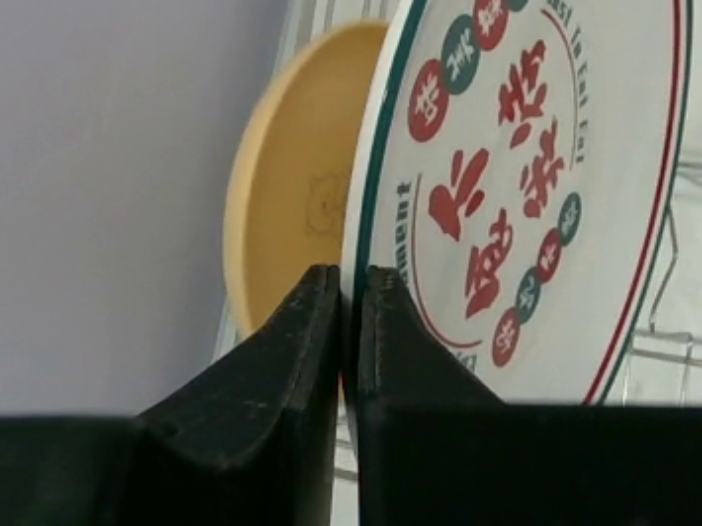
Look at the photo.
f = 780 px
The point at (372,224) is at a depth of 145mm.
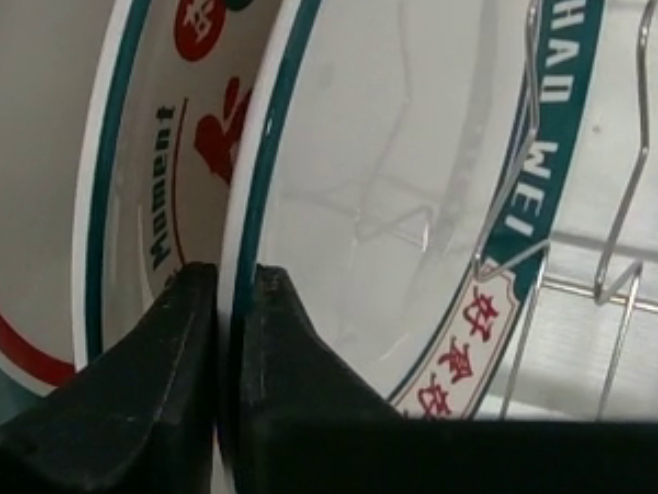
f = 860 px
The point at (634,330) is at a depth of 312mm.
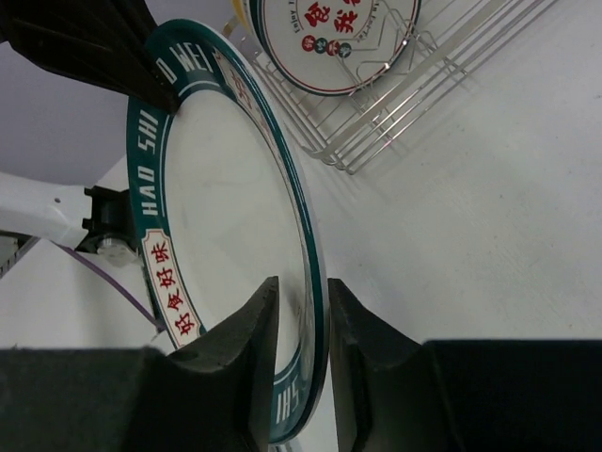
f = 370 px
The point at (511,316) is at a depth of 340mm.
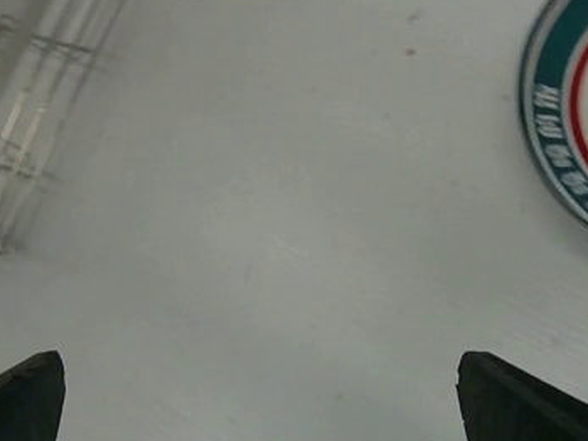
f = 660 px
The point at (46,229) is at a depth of 507mm.
